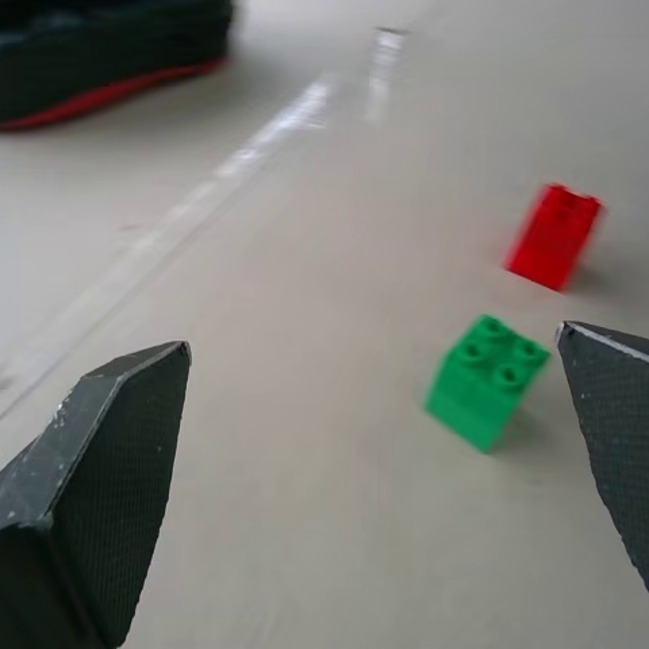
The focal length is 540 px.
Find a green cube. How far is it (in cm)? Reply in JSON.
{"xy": [487, 380], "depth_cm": 19.1}
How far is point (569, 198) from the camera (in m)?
0.26
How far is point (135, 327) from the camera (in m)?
0.25
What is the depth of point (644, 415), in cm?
7.6
